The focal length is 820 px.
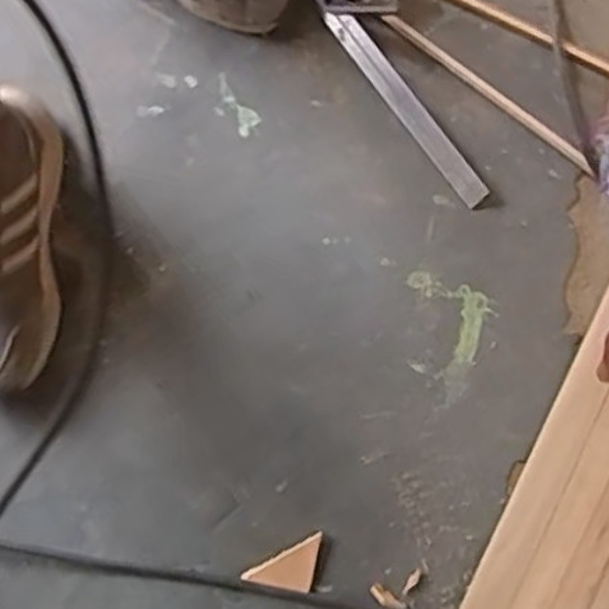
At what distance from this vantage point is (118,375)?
808mm

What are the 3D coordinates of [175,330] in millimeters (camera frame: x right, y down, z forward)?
(-120, 26, 820)

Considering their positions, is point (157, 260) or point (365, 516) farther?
point (157, 260)

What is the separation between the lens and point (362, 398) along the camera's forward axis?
30.50 inches

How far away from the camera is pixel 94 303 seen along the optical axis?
2.736 feet

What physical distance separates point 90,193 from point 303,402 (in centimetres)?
29.3

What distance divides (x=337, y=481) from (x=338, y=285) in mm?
188

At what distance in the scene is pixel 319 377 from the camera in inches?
31.09

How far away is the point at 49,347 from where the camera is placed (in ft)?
2.601

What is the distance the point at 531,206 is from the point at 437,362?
0.593ft

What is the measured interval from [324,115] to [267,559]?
0.436 m

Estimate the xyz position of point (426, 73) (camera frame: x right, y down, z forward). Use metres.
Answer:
(0.125, -0.232, 0.836)

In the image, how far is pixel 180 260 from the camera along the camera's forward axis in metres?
0.835

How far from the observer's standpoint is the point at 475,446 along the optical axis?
74.6cm

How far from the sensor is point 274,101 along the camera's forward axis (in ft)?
2.807

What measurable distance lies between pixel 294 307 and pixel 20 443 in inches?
11.08

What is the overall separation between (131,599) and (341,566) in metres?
0.192

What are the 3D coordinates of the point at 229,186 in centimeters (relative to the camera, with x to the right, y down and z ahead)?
(-7.0, -11.5, 84.7)

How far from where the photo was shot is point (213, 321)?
2.685 feet
